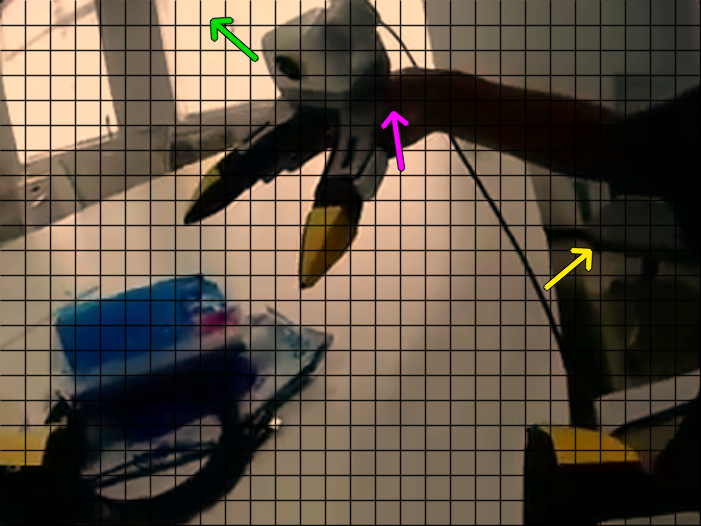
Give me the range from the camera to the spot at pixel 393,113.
~31.9 cm
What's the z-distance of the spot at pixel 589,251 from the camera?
~206.8 cm
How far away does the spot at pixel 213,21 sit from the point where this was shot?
~242.9 cm
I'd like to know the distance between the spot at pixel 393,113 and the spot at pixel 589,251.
~213.0 cm
